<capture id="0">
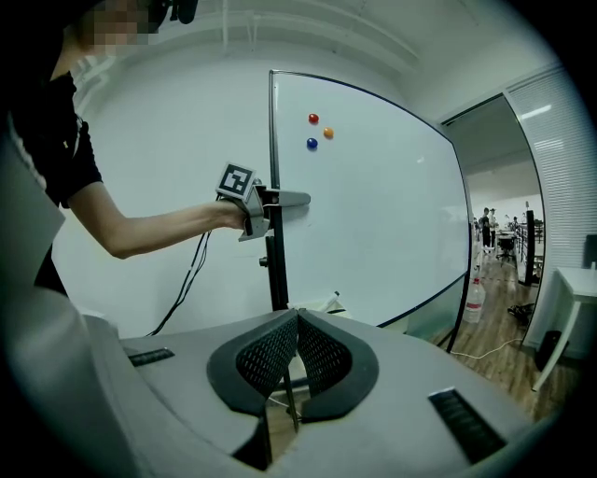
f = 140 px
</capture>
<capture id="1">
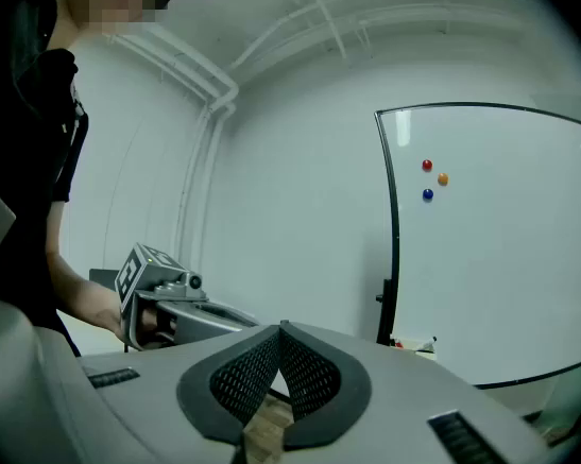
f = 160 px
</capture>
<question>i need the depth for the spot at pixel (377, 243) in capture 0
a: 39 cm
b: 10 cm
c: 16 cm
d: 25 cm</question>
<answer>a</answer>
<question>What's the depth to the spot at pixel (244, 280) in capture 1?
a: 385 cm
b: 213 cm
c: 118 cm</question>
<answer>c</answer>
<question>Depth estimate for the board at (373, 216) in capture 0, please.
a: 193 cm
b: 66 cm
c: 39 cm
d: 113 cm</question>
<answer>c</answer>
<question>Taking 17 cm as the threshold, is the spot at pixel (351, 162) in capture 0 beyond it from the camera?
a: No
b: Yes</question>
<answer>b</answer>
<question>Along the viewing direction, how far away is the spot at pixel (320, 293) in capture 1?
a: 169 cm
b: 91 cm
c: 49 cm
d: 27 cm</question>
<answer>b</answer>
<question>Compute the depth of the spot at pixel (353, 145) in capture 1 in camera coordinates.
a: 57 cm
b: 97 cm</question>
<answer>b</answer>
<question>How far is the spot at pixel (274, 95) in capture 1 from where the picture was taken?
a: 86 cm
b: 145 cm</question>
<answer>b</answer>
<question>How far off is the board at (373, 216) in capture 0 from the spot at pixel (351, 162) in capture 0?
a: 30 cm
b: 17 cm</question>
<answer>b</answer>
